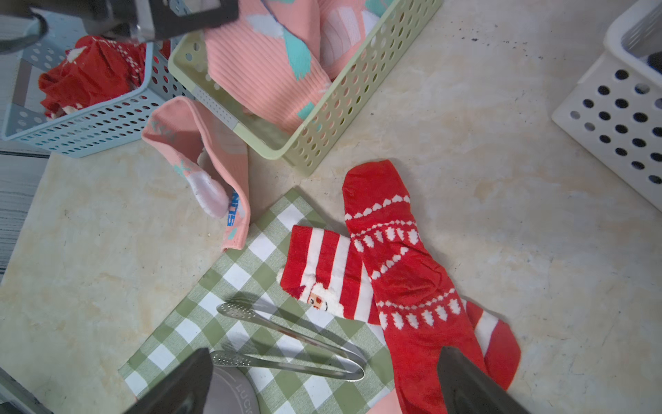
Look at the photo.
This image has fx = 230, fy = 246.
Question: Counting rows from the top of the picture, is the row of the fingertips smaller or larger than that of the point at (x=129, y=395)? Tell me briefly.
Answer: The row number is smaller for the fingertips.

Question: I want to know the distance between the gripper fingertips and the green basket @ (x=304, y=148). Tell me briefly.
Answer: The green basket lies roughly 187mm from the fingertips.

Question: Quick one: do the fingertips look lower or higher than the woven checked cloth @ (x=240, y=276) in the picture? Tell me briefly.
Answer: In the picture, the fingertips appear lower than the woven checked cloth @ (x=240, y=276).

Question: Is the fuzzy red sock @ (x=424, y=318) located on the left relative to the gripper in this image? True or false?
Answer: false

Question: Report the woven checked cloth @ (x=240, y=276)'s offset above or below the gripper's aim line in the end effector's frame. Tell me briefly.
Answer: You'd move 93mm down.

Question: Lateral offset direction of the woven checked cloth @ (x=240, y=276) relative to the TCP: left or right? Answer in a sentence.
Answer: Relative to my fingers, the woven checked cloth is on my left.

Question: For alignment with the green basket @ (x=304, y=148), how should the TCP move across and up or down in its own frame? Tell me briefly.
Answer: Move the gripper 25mm left and 42mm up.

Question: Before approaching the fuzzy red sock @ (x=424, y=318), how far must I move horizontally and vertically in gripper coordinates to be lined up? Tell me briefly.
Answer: It's 87mm right and 79mm down in the gripper's frame.

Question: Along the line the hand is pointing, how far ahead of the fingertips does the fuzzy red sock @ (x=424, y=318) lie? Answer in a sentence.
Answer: To be level with the fuzzy red sock @ (x=424, y=318), the gripper must still advance 89mm.

